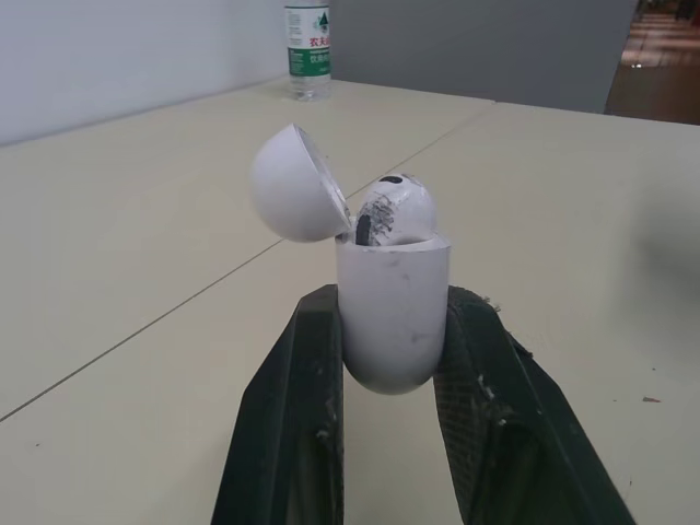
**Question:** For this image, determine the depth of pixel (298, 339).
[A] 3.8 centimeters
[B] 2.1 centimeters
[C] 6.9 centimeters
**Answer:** [C] 6.9 centimeters

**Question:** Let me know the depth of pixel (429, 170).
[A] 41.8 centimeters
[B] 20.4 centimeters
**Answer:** [A] 41.8 centimeters

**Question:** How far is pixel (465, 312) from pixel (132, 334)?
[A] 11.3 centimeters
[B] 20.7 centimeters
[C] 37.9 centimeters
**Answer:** [B] 20.7 centimeters

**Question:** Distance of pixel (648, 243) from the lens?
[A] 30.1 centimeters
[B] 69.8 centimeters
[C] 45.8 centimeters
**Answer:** [A] 30.1 centimeters

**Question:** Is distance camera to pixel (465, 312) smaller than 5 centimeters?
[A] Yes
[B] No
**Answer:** [B] No

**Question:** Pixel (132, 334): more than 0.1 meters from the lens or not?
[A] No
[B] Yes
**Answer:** [B] Yes

